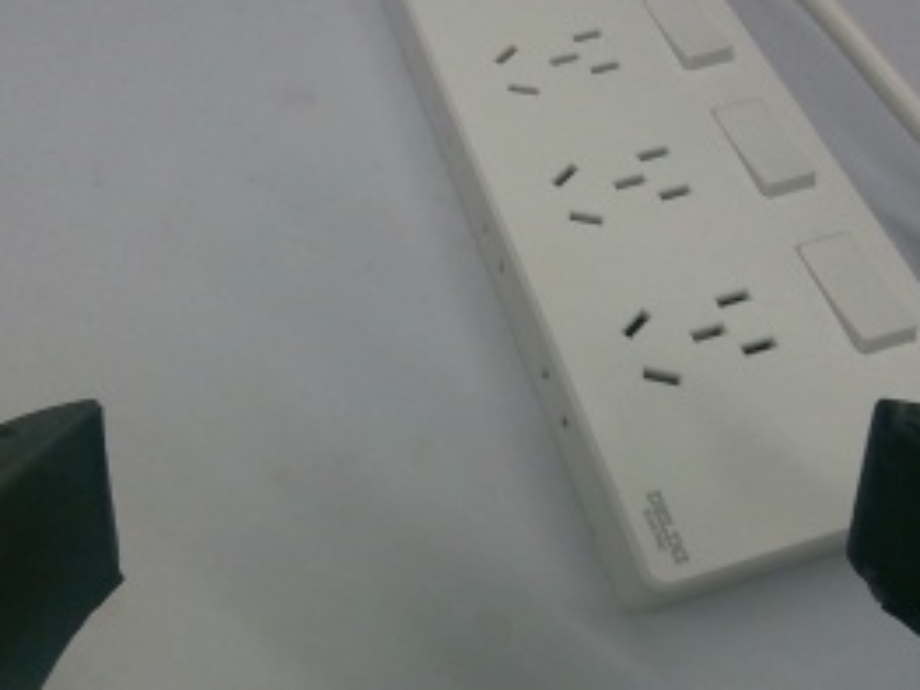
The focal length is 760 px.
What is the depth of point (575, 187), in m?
0.187
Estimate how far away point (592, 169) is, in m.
0.189
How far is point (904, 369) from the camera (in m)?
0.162
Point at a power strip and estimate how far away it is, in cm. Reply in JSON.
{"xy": [648, 257], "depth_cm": 17.7}
